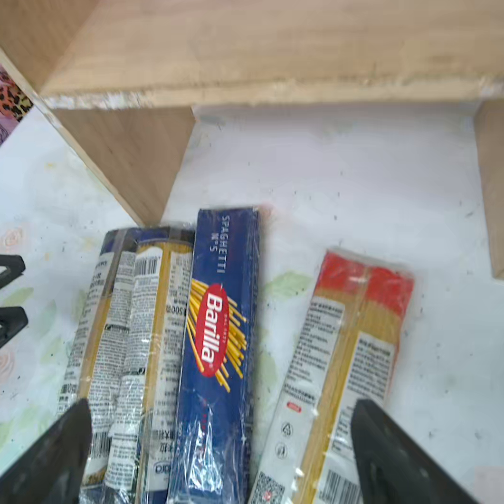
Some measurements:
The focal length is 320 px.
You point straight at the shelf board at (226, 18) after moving 0.6 cm to the right and 11.5 cm up.
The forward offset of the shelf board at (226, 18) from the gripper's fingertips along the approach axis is 20.6 cm.
